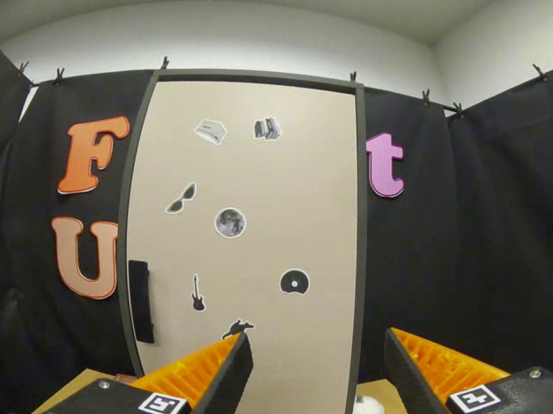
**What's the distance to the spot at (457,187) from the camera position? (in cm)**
95.1 centimeters.

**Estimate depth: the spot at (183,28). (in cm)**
Looks like 142.5 centimeters.

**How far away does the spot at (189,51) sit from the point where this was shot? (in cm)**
About 143.0 centimeters.

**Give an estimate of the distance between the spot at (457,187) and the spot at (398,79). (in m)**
It comes to 1.304 meters.

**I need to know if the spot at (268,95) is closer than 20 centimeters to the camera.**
No.

